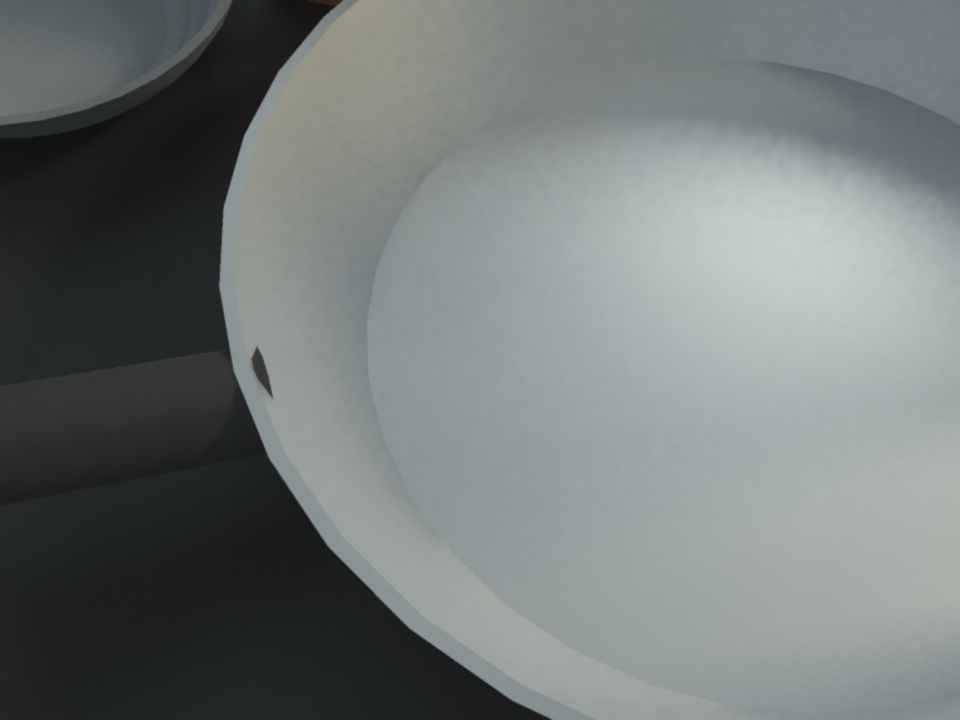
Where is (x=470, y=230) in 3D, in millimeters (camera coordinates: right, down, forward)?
(-2, -33, 297)

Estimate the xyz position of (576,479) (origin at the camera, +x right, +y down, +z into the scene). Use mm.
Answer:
(21, 26, 258)

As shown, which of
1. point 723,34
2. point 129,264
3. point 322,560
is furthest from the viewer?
point 723,34

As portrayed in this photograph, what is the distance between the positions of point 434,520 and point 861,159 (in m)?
0.15

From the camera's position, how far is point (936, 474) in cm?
25.9

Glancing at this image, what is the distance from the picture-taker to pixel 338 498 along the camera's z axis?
0.716 feet

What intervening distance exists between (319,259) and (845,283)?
0.13 meters

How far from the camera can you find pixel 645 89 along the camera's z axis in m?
0.33

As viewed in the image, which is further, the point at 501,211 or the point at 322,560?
the point at 501,211

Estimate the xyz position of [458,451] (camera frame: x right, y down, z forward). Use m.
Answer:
(-0.005, 0.020, 0.262)

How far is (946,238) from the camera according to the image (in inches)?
11.67

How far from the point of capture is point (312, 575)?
249 mm

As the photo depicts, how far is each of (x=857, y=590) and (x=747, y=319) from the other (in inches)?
2.78

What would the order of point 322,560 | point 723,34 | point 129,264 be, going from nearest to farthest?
point 322,560 < point 129,264 < point 723,34

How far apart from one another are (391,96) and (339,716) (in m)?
0.15

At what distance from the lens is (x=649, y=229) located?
0.976 ft

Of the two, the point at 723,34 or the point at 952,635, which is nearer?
the point at 952,635

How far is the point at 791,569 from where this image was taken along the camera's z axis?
0.25m

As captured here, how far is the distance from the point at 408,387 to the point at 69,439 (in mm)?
83

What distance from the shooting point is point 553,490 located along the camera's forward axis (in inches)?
10.09

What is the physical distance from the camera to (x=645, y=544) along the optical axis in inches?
9.82

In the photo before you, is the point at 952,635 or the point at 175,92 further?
the point at 175,92

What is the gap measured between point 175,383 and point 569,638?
0.09m
